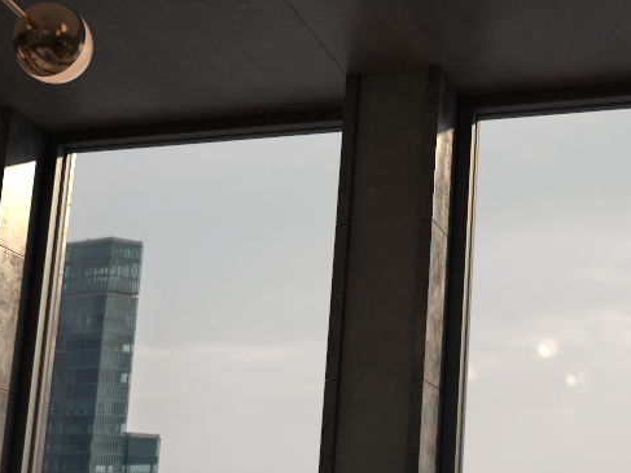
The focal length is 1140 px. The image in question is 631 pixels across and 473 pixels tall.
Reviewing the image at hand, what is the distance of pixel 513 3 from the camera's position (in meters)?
3.95

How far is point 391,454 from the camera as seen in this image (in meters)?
4.03

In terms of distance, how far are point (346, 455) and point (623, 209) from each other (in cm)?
138

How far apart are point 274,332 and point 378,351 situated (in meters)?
0.64

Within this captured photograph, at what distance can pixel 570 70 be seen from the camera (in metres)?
4.36

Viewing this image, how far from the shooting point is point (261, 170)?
16.2 feet

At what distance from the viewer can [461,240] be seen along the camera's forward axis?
175 inches

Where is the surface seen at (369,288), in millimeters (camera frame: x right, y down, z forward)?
(202, 192, 4268)

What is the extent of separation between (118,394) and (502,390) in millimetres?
1657

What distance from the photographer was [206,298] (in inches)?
191

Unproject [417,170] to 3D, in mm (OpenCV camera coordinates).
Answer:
(384, -243, 4343)

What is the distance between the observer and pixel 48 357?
5.05 meters

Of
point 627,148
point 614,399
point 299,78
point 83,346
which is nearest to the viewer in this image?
point 614,399

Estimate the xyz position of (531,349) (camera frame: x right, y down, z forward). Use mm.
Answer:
(808, 416, 4227)

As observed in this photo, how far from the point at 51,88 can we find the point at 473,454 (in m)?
2.29

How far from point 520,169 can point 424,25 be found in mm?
707

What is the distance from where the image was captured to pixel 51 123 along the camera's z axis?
5.29 metres

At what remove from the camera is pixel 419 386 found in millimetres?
4039

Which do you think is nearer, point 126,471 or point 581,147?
point 581,147

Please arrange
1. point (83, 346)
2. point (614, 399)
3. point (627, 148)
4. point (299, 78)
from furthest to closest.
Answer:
point (83, 346) → point (299, 78) → point (627, 148) → point (614, 399)

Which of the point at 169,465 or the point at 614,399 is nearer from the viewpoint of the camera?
the point at 614,399

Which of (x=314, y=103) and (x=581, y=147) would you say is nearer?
(x=581, y=147)

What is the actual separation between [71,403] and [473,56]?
2209mm
